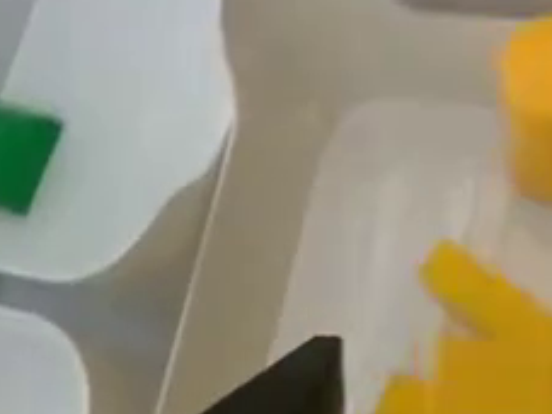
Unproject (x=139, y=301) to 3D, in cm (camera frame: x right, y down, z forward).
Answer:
(-3.4, 2.4, 20.4)

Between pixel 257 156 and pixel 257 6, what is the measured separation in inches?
1.68

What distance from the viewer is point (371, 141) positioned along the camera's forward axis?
264mm

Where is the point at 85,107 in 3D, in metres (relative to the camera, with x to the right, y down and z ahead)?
(-0.070, -0.037, 0.311)

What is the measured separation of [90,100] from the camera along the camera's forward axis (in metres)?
0.31

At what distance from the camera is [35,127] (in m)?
0.30

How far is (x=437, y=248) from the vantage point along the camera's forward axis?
22.6 cm

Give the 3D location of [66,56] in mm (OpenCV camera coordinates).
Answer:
(-80, -58, 322)

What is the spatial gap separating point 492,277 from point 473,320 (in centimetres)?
1.5

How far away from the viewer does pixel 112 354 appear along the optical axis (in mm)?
196

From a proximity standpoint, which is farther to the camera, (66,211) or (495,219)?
(66,211)

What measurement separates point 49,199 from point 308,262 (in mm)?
104

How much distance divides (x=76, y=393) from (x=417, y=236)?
11.5 centimetres

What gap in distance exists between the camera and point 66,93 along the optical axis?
0.32 meters

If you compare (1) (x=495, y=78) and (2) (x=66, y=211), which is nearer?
(1) (x=495, y=78)

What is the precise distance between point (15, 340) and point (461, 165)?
166 mm

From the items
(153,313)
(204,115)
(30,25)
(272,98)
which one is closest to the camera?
(153,313)

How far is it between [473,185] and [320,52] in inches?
2.53

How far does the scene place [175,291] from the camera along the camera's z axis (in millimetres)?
213

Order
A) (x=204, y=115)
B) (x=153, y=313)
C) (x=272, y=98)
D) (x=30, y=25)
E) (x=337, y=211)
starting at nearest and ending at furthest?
(x=153, y=313) → (x=272, y=98) → (x=337, y=211) → (x=204, y=115) → (x=30, y=25)

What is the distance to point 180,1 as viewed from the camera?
31.2 centimetres

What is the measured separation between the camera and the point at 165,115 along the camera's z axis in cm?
29.8

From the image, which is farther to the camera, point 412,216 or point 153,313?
point 412,216
